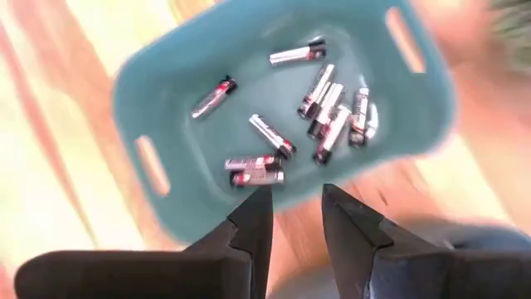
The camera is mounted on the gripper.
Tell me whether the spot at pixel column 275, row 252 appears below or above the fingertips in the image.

below

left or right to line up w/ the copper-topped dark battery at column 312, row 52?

right

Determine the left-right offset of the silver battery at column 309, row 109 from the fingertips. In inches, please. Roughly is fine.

1 in right

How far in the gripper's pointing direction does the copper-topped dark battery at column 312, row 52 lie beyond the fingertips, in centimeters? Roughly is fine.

15 cm

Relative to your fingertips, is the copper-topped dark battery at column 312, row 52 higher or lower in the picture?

higher

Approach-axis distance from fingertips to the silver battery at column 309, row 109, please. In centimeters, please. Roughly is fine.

13 cm

